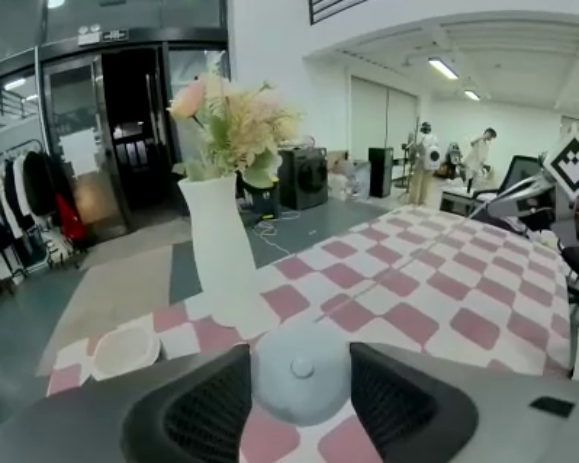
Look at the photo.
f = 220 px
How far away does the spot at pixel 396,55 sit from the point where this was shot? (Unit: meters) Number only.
3.253
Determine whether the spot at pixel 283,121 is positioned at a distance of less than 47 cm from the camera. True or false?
true
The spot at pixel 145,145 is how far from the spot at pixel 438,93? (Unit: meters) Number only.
7.343
